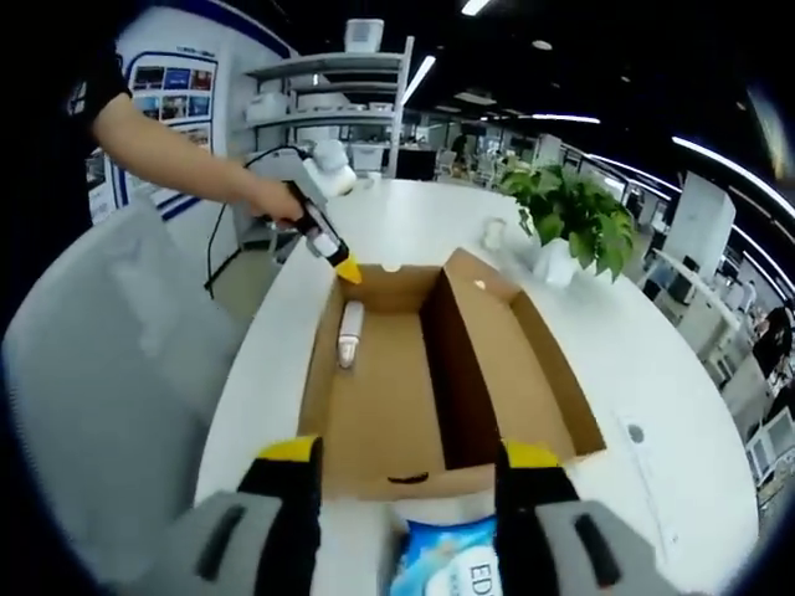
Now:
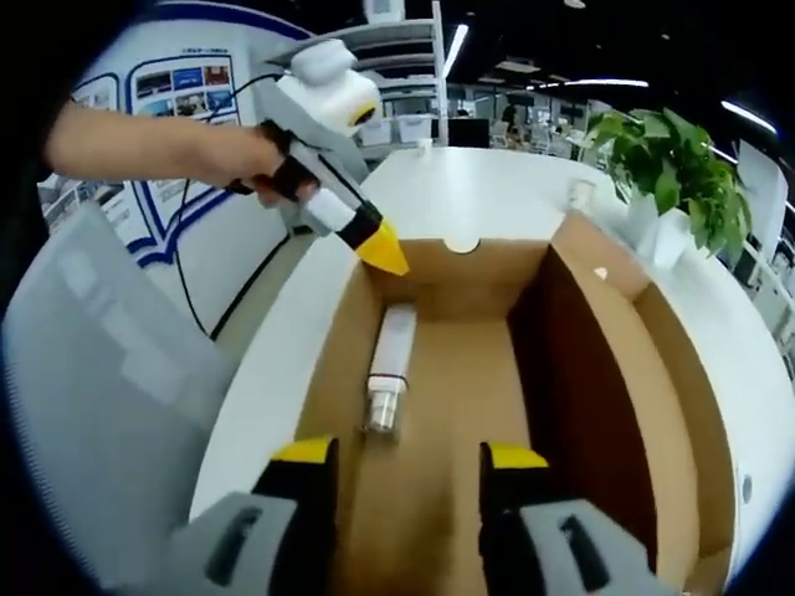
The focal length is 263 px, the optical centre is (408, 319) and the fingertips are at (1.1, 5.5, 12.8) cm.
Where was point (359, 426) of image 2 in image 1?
[334, 363]
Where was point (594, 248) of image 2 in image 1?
[475, 270]
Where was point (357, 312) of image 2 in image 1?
[334, 304]
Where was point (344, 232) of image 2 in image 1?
[330, 257]
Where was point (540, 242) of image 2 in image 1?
[437, 267]
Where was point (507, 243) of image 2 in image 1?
[417, 268]
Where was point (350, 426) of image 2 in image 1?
[330, 364]
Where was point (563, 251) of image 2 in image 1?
[450, 273]
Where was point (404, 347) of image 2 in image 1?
[357, 321]
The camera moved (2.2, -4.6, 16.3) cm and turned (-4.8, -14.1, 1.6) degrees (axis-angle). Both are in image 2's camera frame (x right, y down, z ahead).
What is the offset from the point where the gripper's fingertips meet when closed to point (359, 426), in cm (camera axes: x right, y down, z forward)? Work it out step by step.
Match in image 1: (334, 363)
Lens distortion: small
With the camera's turn undone = (334, 363) rotated by (4.8, 14.1, -1.6) degrees = (402, 340)
Parallax in y = 340 - 426 = -86 px
Pixels from centre = 340 - 319 = 21 px
Depth = (focal length * move down - pixels from centre * move ahead) / parallax = (263 * (-4.6) - 21 * 16.3) / (-86) = (-1209.8 - 342.3) / (-86) = -1552.1 / (-86) = 18.0 cm
Right of the camera ≈ -3.6 cm
Down from the camera ≈ 7.9 cm
From the fingertips = (right, down, depth) - fingertips = (-3.6, 7.9, 18.0) - (1.1, 5.5, 12.8) = (-4.7, 2.4, 5.2) cm
Between the fingers? no
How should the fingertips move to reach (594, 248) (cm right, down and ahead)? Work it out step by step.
Match in image 1: (475, 270)
Lens distortion: too large to triangulate
Estimated depth ≈ 19.0 cm
Right of the camera ≈ 17.0 cm
Down from the camera ≈ -6.5 cm
From the fingertips = (right, down, depth) - fingertips = (17.0, -6.5, 19.0) - (1.1, 5.5, 12.8) = (15.9, -12.0, 6.2) cm
Between the fingers? no
